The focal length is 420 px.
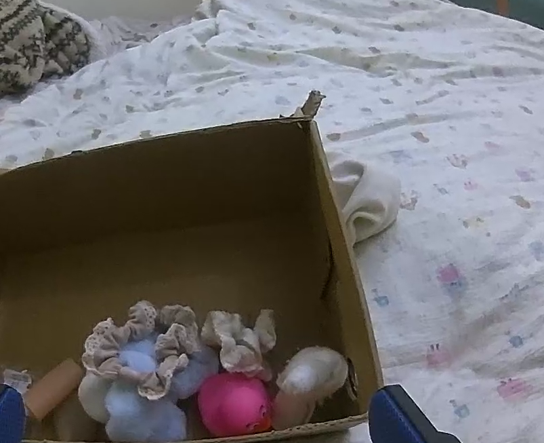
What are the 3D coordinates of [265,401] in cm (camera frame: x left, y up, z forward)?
(0.1, -10.6, 23.1)

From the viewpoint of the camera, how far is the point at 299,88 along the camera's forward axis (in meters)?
0.709

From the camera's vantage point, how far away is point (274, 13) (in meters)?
1.205

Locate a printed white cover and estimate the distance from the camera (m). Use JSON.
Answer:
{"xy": [542, 242], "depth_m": 0.338}

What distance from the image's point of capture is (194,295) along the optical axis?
30.5cm

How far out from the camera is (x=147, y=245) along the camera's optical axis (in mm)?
329

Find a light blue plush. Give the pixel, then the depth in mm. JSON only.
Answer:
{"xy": [142, 403], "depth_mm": 201}

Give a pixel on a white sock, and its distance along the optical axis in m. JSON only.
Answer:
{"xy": [366, 201], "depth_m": 0.344}

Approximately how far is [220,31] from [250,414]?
3.431ft

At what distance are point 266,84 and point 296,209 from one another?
0.480m

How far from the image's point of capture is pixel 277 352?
27.9 cm

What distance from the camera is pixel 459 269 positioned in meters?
0.329

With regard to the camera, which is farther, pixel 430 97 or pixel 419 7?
pixel 419 7

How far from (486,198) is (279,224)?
0.232 metres

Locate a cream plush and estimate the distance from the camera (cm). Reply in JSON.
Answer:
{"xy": [311, 370], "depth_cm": 21.8}

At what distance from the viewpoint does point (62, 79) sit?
0.895 metres

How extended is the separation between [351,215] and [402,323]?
0.097 metres

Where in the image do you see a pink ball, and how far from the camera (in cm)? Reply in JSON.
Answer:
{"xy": [234, 403], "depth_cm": 22.5}

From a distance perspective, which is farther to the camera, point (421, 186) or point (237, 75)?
point (237, 75)

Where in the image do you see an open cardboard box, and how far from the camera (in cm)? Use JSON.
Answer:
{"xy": [135, 235], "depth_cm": 33.3}

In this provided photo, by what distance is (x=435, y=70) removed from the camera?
0.746 metres

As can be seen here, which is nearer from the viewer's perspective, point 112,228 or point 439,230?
point 112,228

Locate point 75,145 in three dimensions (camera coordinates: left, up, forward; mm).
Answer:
(316, 132, 624)
